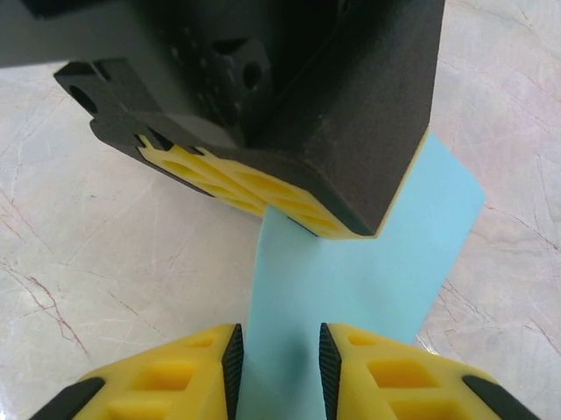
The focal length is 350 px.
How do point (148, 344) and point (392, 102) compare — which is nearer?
point (392, 102)

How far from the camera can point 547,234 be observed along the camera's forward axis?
0.558 ft

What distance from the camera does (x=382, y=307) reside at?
13.0 cm

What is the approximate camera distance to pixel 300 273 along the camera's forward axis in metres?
0.108

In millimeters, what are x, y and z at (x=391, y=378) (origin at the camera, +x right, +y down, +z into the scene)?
(24, 34, 70)

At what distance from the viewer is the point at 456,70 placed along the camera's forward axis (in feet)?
0.699

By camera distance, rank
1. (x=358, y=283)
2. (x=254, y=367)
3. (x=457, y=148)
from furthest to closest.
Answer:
1. (x=457, y=148)
2. (x=358, y=283)
3. (x=254, y=367)

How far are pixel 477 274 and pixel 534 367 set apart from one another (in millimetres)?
41

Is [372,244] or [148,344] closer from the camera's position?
[148,344]

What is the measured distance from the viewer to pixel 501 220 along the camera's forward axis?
0.550 feet

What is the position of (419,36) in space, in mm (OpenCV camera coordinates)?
(27, -33, 64)

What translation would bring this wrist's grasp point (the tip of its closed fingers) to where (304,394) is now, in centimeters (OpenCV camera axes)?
(0.7, 2.3, 1.6)

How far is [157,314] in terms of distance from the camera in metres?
0.116

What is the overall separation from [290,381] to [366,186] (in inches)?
2.87

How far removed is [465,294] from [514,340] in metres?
0.026

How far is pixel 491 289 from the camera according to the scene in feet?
0.489

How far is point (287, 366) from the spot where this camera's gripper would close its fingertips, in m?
0.018

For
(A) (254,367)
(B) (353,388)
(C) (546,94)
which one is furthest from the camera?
(C) (546,94)

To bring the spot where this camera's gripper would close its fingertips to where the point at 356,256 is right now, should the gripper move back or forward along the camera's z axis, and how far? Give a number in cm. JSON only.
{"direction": "forward", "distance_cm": 3.5}

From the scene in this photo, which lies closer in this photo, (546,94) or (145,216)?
(145,216)

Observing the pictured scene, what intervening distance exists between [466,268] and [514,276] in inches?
0.96

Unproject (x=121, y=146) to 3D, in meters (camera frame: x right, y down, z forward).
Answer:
(-0.033, -0.014, 0.073)

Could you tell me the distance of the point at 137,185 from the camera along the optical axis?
135 millimetres

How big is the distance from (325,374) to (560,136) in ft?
0.711

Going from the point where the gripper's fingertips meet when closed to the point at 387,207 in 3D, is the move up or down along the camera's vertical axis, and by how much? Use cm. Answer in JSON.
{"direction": "up", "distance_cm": 3.6}

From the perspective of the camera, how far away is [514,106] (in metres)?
0.210

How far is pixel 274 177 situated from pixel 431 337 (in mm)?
114
